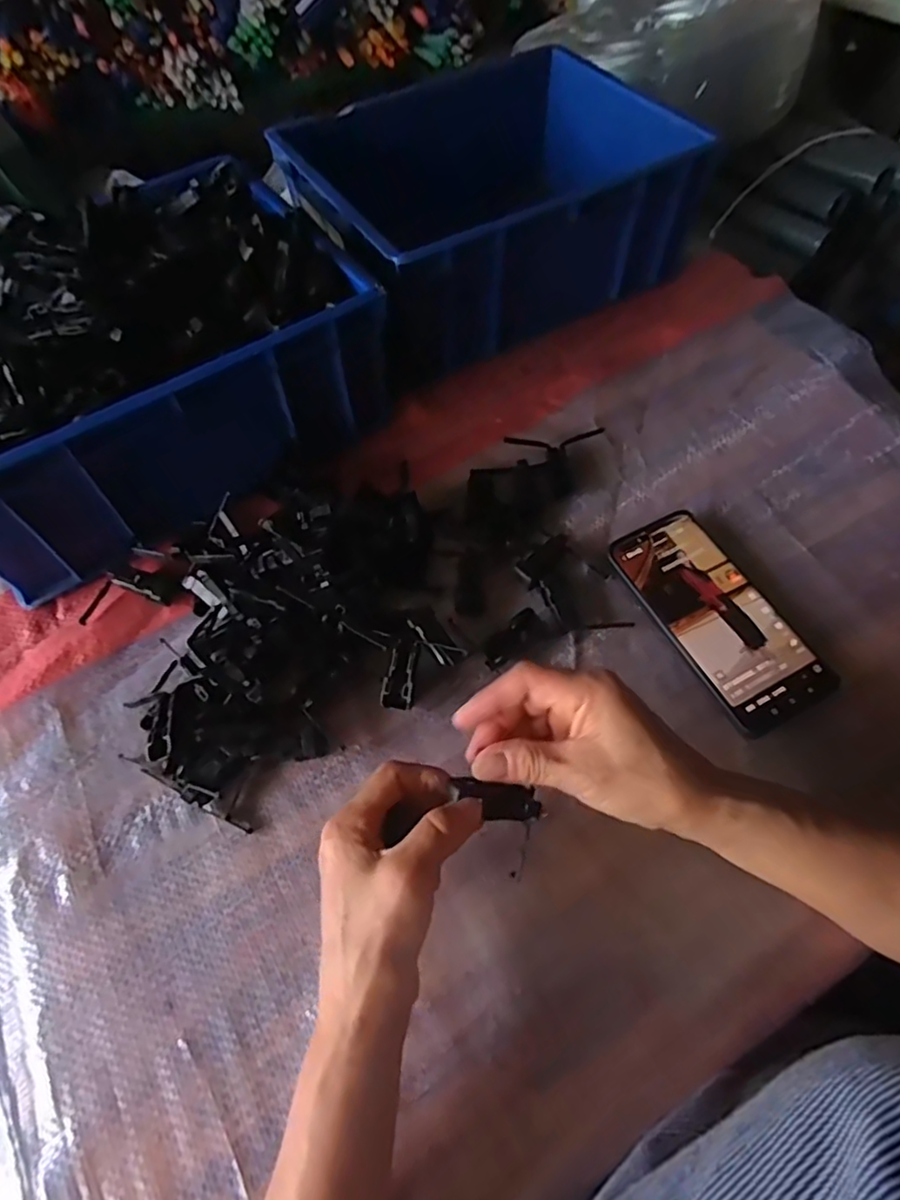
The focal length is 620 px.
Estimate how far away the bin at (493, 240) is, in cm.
60.0
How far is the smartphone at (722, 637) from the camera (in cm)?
43.6
